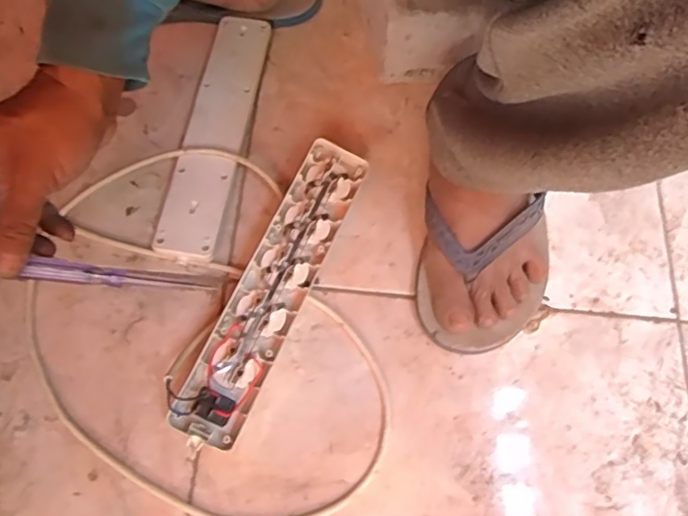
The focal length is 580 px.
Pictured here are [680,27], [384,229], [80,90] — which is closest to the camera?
[680,27]

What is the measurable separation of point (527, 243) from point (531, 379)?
0.381ft

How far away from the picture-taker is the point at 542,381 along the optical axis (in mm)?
490

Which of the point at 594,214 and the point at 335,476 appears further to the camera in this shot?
the point at 594,214

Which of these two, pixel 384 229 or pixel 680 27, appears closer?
pixel 680 27

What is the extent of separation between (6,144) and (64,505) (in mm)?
276

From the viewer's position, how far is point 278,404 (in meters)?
0.474

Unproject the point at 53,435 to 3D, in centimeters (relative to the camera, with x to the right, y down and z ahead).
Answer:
(-23.0, 14.1, 45.3)

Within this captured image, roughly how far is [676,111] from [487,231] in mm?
291

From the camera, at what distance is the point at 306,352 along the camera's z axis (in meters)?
0.491

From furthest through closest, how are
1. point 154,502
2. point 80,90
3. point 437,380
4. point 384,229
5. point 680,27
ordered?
point 384,229 > point 437,380 > point 154,502 > point 80,90 > point 680,27

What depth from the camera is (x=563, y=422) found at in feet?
1.570

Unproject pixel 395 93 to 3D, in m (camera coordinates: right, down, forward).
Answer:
(0.053, -0.167, 0.589)

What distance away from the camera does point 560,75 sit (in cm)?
24.9

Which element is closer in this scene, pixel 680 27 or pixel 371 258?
pixel 680 27

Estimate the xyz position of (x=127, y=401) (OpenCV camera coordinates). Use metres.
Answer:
(-0.175, 0.116, 0.462)

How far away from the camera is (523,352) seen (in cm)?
50.1

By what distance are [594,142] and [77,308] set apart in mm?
425

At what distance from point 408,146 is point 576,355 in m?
0.249

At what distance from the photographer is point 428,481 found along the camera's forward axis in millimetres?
456

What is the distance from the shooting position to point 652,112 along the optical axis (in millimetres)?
216

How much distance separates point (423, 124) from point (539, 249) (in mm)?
173

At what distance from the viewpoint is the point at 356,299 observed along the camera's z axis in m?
0.510
